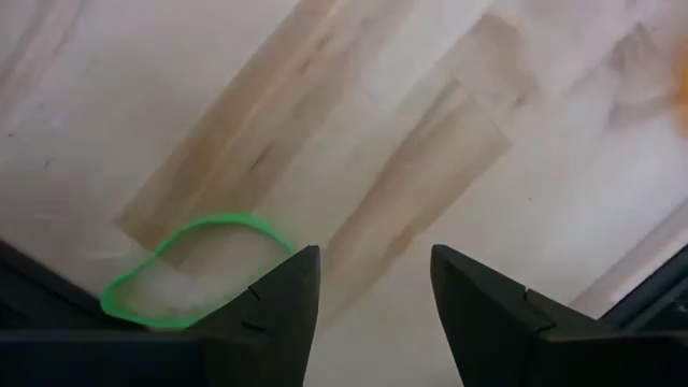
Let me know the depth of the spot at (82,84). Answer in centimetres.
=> 10.3 centimetres.
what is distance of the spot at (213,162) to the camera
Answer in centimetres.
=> 11.4 centimetres.
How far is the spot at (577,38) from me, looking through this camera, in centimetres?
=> 11.8 centimetres.
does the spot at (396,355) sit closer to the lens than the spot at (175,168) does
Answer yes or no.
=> No.
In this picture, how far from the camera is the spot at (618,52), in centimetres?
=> 12.2 centimetres.
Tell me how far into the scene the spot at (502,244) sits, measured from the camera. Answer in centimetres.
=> 13.8 centimetres.
